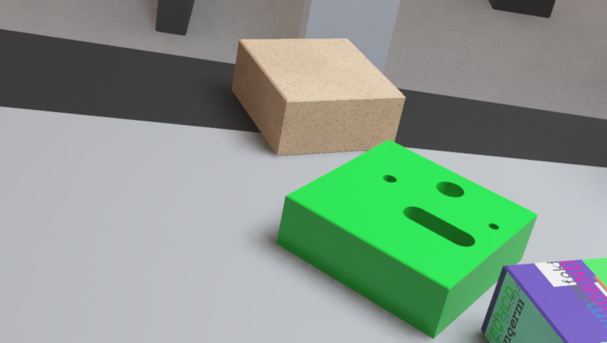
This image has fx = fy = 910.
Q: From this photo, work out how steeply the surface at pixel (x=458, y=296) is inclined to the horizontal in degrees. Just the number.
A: 90
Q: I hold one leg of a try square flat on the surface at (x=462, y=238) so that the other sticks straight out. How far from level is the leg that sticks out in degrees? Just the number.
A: 0
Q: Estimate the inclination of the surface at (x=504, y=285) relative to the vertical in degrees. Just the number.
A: 0
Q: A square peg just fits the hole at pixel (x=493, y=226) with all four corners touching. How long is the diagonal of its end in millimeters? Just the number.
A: 4
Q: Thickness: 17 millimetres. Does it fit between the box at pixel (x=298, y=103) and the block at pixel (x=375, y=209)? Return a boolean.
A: true
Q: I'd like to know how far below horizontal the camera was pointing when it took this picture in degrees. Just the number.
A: 31
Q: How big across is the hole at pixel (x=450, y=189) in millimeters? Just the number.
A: 12
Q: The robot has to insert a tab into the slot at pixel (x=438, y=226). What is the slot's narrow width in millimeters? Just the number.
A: 10
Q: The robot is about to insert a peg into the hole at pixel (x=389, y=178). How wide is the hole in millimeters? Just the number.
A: 6
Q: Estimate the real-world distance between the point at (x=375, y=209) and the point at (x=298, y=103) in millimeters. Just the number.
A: 78
